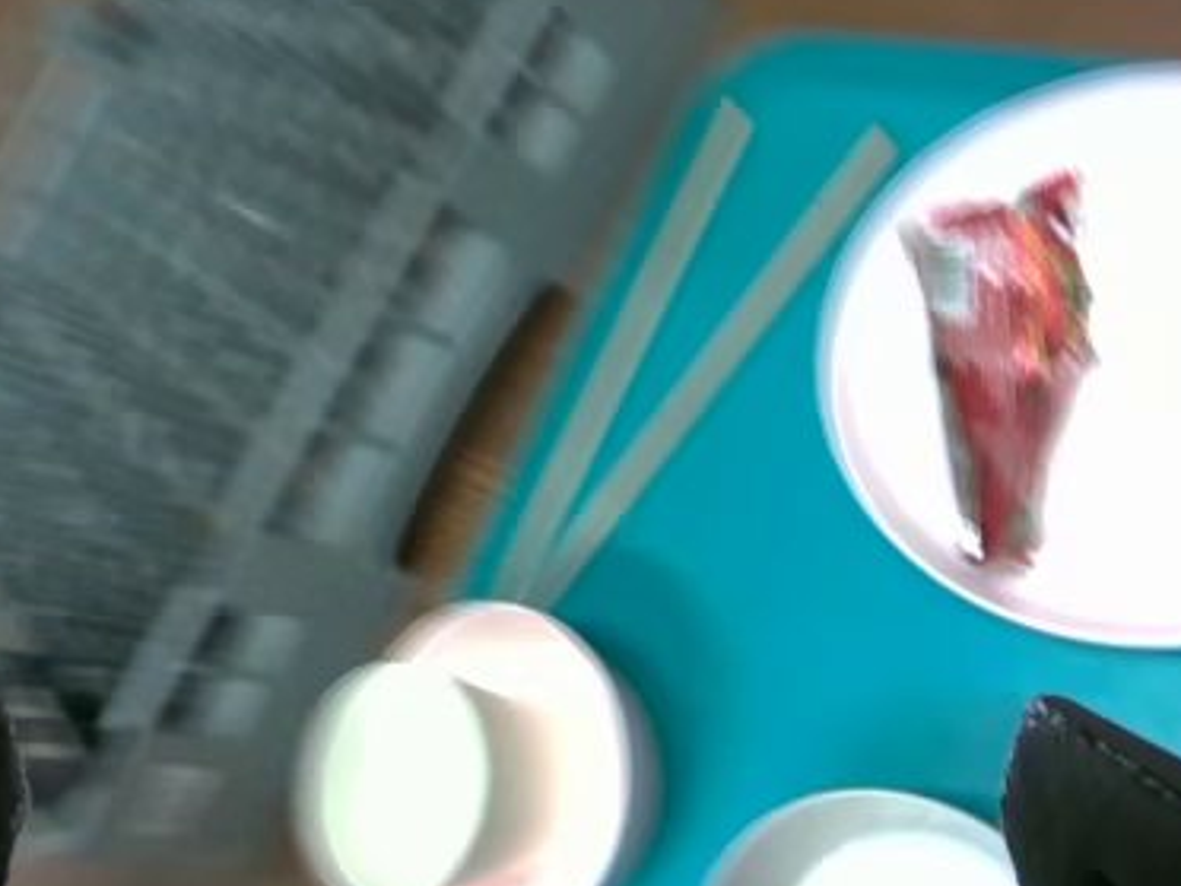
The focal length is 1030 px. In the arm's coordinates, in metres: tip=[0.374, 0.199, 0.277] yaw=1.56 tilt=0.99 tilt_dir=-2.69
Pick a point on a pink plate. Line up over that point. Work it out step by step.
Pink plate: pixel (500, 646)
Spot straight below the gripper: (1037, 808)
Gap right in the image ≈ -0.172 m
Gap up in the image ≈ 0.057 m
Image right, in the arm's axes = (cos(yaw), sin(yaw)) = (cos(1.56), sin(1.56)) = (0.011, 1.000)
Image up, in the arm's axes = (-sin(yaw), cos(yaw)) = (-1.000, 0.011)
Move = gap right × image right + gap up × image up = -0.172 × (0.011, 1.000) + 0.057 × (-1.000, 0.011) = (-0.059, -0.171) m
New position = tip + move = (0.374, 0.199) + (-0.059, -0.171) = (0.315, 0.028) m
Length of the move = √((-0.059)² + (-0.171)²) = 0.181 m
Lined up before moving (within 0.02 m)? 0.181 ≥ 0.02, so no
